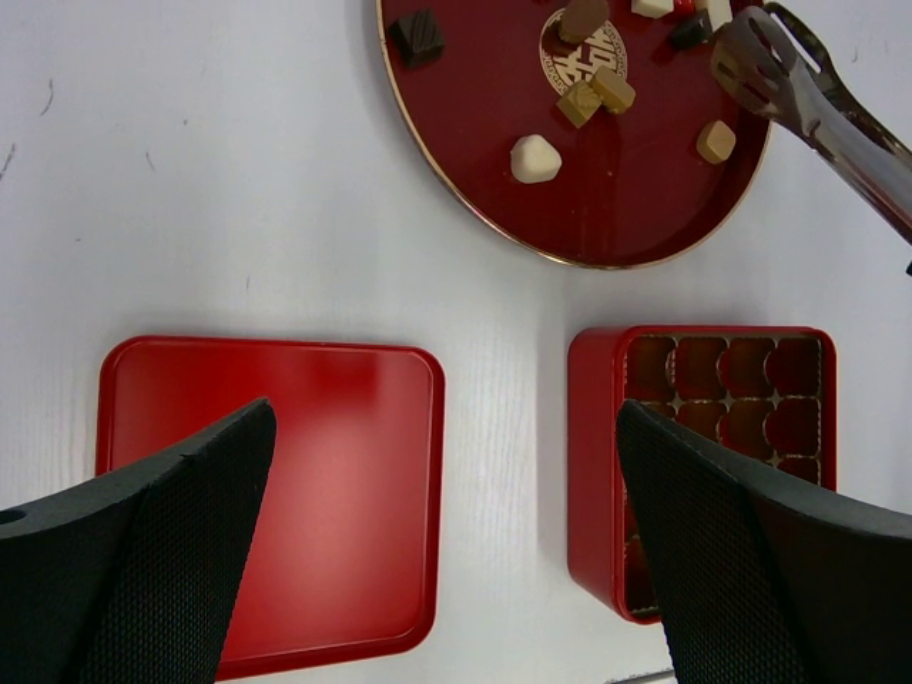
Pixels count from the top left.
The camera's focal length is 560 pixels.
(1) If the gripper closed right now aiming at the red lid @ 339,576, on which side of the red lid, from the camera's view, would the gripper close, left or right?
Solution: Right
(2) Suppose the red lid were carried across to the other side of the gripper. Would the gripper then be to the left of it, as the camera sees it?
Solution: Yes
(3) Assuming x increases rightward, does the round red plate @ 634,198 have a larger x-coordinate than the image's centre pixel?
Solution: Yes
